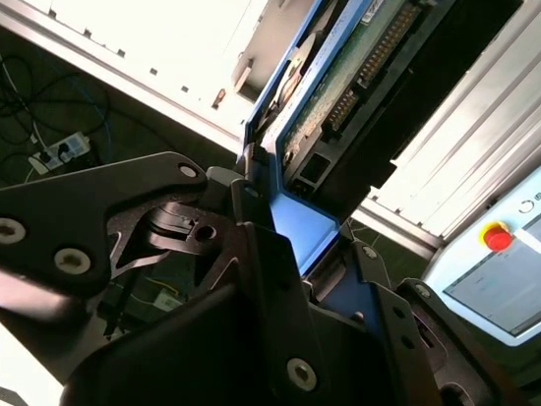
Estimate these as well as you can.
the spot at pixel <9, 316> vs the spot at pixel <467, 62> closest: The spot at pixel <9, 316>
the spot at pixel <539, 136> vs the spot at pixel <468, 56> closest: The spot at pixel <468, 56>
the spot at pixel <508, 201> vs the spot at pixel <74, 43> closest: The spot at pixel <74, 43>
